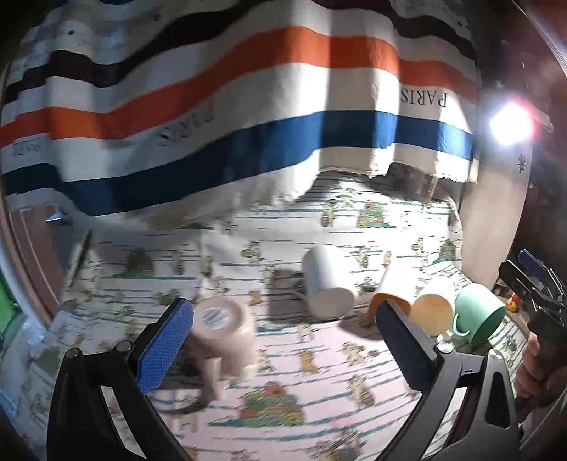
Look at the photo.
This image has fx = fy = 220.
closest between the point at (176, 111) and the pink mug at (223, 333)	The pink mug at (223, 333).
depth reading for the point at (213, 83)	25 cm.
the point at (375, 202) camera depth	43 cm.
